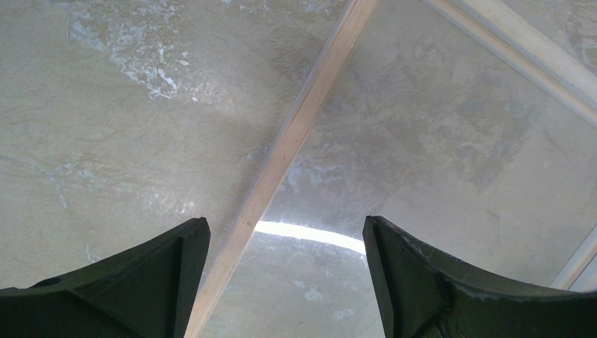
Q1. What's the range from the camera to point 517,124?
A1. About 25.1 centimeters

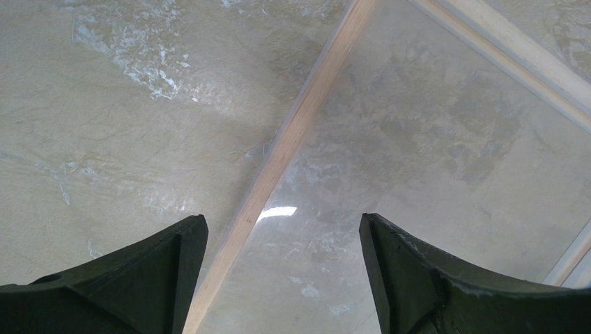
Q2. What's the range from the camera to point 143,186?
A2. About 22.7 centimeters

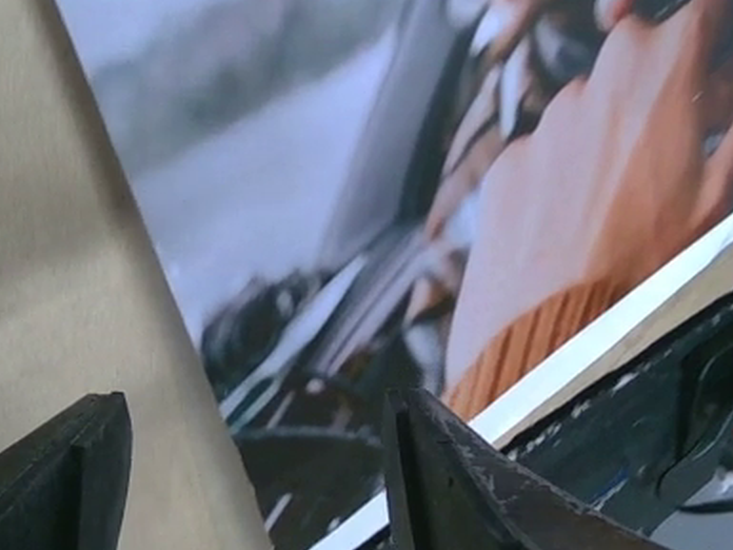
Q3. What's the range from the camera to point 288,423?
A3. About 21.4 centimeters

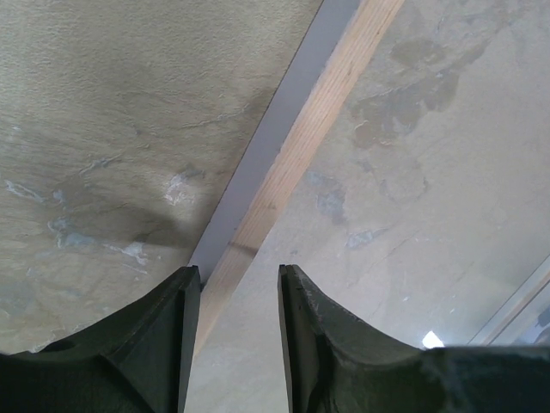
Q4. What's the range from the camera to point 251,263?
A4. About 18.0 centimeters

